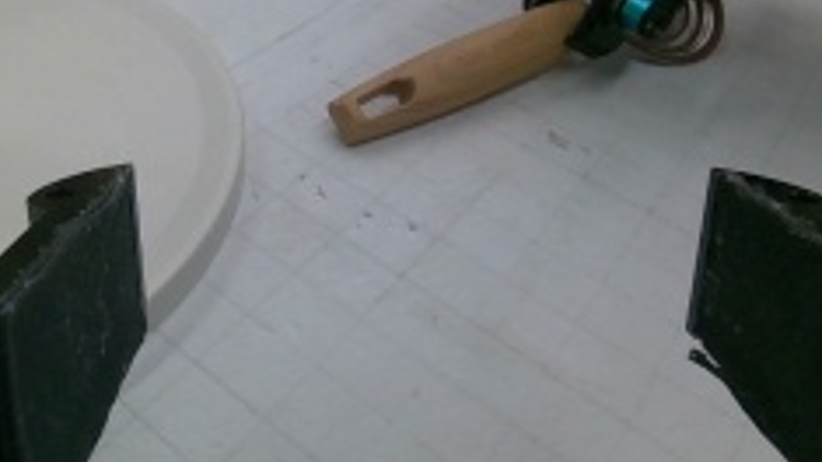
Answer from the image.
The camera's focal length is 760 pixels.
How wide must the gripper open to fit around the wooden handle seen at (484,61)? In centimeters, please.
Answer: 2.1 centimeters
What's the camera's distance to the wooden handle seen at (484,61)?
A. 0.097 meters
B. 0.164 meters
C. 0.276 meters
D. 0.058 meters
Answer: C
